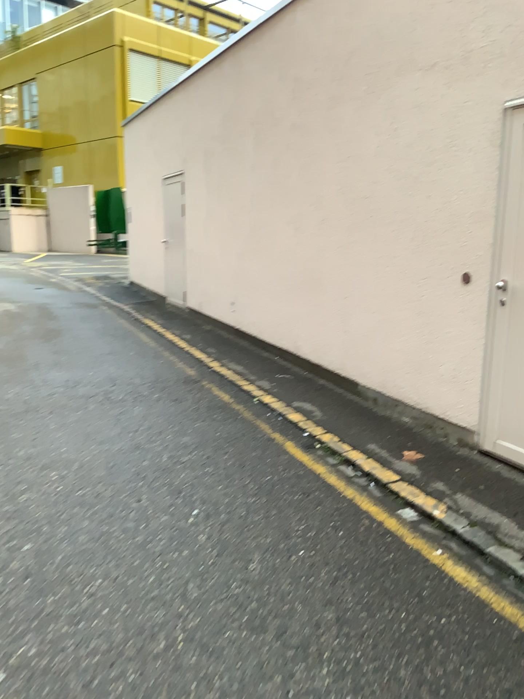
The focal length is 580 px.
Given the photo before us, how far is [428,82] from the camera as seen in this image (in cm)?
385

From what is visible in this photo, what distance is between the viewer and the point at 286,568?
2.52 meters

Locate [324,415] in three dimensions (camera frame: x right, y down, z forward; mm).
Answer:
(491, 563, 4457)

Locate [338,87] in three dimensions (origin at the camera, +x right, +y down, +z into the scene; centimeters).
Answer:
(64, -211, 482)

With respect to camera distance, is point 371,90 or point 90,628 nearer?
point 90,628

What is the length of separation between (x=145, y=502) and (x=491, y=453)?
212 cm

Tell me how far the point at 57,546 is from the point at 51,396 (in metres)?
2.19

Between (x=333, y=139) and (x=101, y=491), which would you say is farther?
(x=333, y=139)

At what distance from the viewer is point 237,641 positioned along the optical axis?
2053 millimetres

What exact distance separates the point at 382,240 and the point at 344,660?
3.13 metres

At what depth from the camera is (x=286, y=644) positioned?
6.74 feet

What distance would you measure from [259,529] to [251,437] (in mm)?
1252

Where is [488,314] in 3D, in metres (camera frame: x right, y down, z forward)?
(1.38, -0.17, 3.51)

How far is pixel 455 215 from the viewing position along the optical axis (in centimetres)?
369

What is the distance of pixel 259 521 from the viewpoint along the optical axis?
291 centimetres

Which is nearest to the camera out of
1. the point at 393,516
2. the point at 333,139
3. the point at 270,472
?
the point at 393,516

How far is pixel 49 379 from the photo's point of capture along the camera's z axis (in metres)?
4.97

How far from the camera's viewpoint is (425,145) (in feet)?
12.8

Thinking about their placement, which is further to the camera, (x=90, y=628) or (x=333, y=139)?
(x=333, y=139)

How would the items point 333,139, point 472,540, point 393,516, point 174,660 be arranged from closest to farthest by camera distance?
point 174,660 < point 472,540 < point 393,516 < point 333,139

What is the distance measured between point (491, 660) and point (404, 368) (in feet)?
8.01

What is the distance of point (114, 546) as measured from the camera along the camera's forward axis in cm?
260

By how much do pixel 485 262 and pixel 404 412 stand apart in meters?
1.36
